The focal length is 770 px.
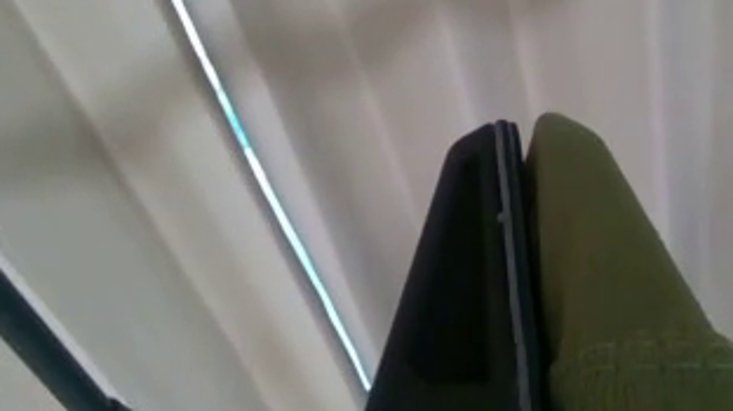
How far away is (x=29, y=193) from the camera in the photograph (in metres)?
0.646

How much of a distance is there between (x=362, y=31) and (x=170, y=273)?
1.021 feet

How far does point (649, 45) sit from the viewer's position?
66.4 centimetres

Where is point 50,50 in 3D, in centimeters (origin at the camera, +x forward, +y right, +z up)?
(60.2, -23.5, 11.7)

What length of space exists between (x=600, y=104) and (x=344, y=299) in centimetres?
32.4

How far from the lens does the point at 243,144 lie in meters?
0.649

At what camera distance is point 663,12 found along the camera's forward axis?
642 mm

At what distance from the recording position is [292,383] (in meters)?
0.892

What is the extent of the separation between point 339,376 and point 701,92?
1.629ft

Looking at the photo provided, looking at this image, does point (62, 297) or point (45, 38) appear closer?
point (45, 38)

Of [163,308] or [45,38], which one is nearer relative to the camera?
[45,38]

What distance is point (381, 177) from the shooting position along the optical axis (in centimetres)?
73.7

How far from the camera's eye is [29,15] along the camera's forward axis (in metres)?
0.581

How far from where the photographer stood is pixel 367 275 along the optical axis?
2.608 feet

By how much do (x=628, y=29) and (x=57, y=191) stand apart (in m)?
0.506

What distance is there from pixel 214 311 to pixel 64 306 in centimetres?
15.9

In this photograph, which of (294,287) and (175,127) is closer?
(175,127)

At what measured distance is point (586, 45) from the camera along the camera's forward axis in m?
0.676

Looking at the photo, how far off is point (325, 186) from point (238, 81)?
0.457 feet

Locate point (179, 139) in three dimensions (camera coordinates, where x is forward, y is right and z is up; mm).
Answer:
(644, -150, 55)

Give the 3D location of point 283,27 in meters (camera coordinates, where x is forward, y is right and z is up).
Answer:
(0.607, -0.065, 0.141)
